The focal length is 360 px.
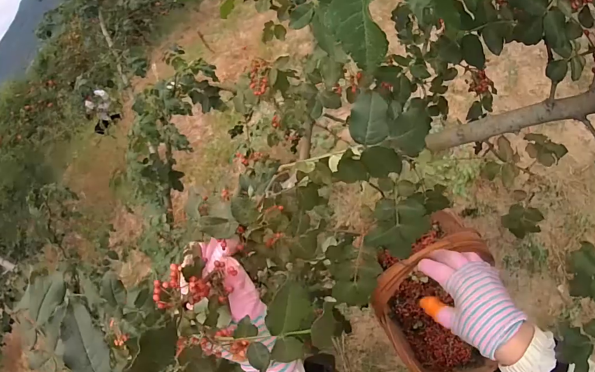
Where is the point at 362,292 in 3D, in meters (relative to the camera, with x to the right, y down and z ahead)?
(0.072, 0.115, 0.374)

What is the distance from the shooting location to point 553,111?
270mm

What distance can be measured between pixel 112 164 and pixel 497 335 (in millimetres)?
5049

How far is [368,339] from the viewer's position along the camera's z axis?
144.4 centimetres

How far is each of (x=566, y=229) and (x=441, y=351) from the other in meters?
1.114

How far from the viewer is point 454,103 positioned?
0.437 m

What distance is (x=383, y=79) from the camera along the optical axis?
0.408 metres

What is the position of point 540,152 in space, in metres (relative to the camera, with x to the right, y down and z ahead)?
(0.283, -0.050, 0.349)

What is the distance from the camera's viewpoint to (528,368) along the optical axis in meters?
0.259

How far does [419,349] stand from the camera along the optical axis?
0.756 m

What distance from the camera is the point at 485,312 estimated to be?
0.310 meters

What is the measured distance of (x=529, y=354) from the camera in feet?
0.868

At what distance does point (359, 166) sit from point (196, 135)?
376.6 cm

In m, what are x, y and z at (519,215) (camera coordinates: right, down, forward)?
(0.272, 0.027, 0.376)

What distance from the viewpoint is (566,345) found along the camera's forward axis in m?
0.225
